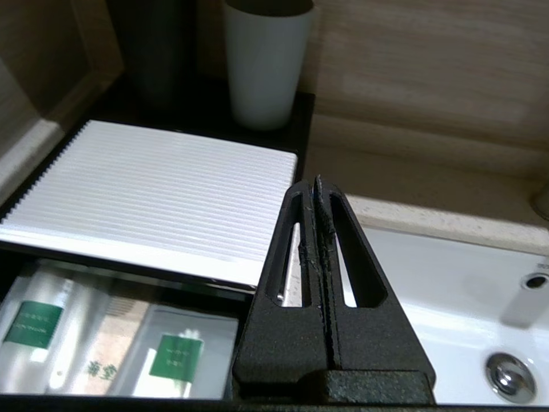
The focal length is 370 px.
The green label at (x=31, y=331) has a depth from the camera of 231 mm.
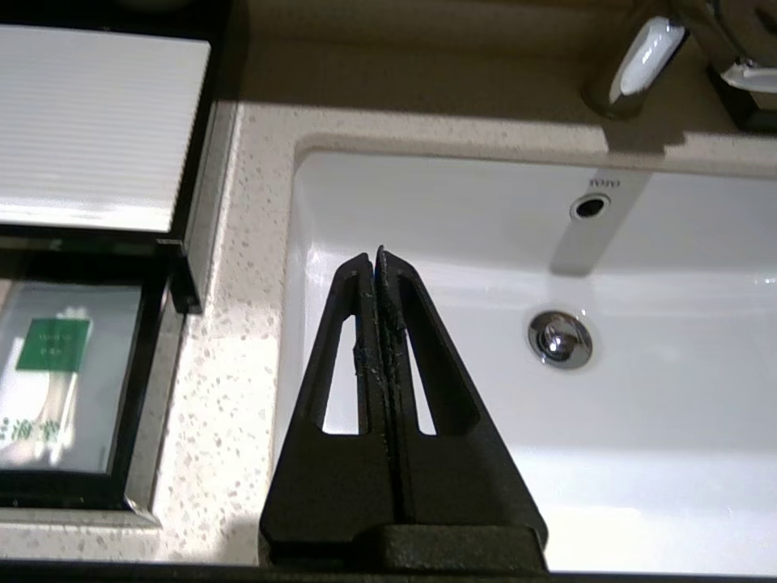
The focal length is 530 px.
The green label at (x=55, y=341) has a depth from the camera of 254 mm.
